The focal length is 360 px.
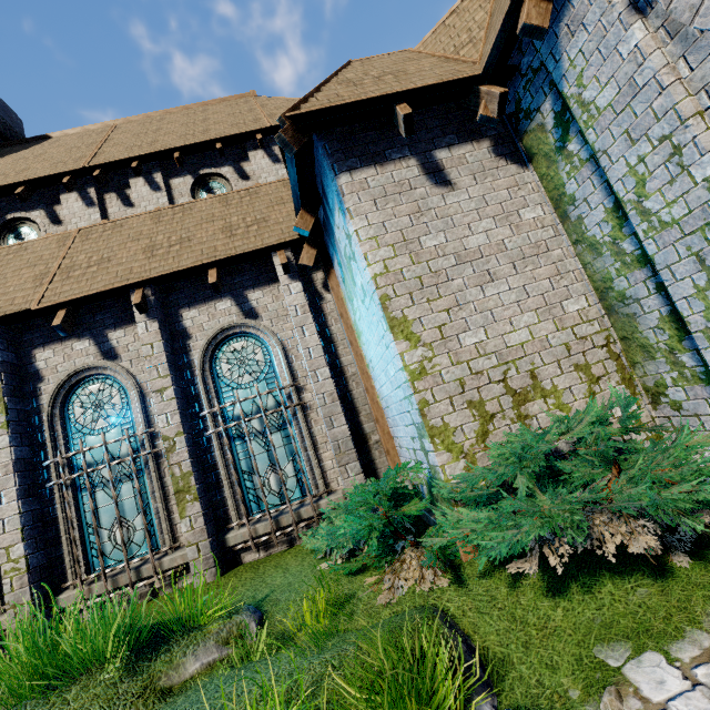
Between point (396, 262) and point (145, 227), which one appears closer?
point (396, 262)

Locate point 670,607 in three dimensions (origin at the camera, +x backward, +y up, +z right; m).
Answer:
(-2.58, -1.84, 2.30)

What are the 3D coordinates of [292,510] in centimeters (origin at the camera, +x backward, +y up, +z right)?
(-672, -295, -119)

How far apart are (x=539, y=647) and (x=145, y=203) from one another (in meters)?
13.7

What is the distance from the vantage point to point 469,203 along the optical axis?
5.29 meters

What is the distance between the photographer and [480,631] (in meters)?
3.23

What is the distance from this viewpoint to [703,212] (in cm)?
334

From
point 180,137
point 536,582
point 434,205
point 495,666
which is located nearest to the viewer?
point 495,666

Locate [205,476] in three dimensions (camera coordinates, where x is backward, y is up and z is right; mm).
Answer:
(-7027, -2405, -2954)

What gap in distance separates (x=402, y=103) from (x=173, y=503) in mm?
7893

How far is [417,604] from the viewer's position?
12.6 feet

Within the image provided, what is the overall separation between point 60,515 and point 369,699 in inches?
277

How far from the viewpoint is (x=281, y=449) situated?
7.30 meters

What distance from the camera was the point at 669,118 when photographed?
11.1ft

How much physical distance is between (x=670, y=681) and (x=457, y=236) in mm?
4775

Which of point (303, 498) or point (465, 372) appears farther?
point (303, 498)

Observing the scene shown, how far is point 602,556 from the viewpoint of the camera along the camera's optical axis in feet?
11.0

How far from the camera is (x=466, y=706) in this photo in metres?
2.55

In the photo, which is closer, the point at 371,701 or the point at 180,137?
the point at 371,701

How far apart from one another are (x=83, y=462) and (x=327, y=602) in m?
5.38

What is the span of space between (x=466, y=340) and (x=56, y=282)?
8.61 m

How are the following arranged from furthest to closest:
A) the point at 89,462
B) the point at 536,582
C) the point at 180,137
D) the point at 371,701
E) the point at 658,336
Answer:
the point at 180,137, the point at 89,462, the point at 658,336, the point at 536,582, the point at 371,701

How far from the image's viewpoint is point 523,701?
256 cm
